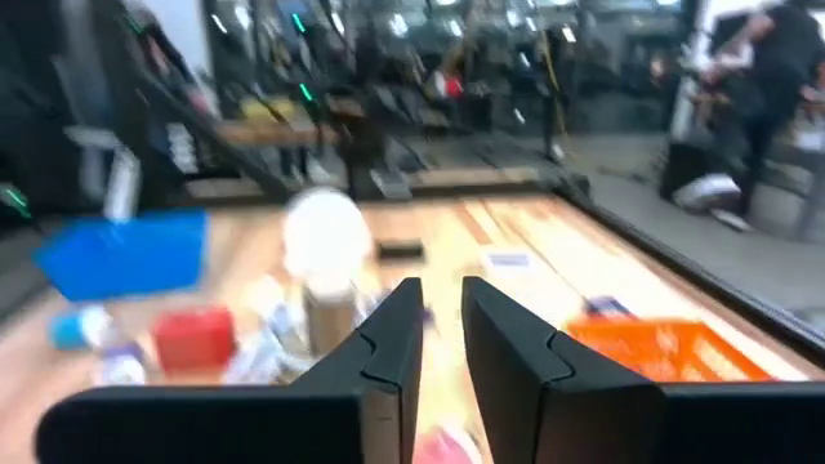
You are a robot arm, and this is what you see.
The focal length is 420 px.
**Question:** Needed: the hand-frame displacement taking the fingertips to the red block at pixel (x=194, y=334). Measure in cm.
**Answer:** Left: 18.7 centimetres, then down: 14.3 centimetres, then forward: 19.2 centimetres

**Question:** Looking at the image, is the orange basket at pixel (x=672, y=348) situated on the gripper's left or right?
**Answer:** Right

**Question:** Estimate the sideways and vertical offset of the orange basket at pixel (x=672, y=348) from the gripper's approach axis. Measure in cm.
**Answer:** Right: 18.7 centimetres, then down: 13.9 centimetres

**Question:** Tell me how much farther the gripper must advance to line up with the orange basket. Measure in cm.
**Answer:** Approx. 16.9 centimetres

